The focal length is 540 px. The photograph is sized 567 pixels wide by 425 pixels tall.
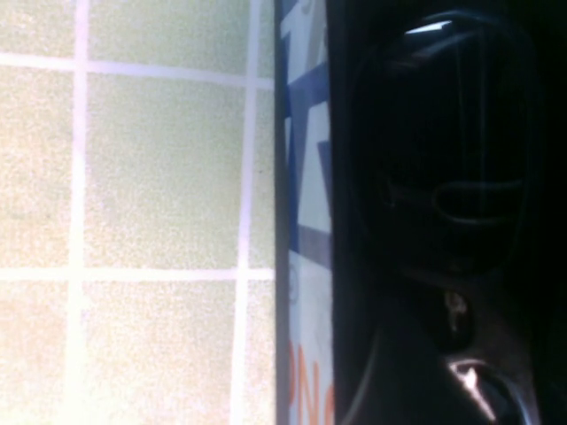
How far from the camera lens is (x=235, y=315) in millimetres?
137

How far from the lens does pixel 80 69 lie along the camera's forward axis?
4.90 inches

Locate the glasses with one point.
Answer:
(443, 176)

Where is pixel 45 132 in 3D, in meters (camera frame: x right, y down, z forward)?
(-0.054, -0.021, 0.124)

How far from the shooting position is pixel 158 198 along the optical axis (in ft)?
0.428

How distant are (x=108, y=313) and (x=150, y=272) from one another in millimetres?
14

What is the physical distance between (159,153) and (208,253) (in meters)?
0.027

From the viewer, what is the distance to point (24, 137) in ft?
0.402

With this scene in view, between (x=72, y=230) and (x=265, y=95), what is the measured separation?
0.057 metres

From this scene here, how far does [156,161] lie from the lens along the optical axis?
0.426ft

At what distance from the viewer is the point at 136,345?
13.1 centimetres

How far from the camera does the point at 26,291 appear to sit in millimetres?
125

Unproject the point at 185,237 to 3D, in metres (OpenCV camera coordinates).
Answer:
(-0.024, 0.003, 0.133)

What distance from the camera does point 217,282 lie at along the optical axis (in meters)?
0.135

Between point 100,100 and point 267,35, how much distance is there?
0.044 meters
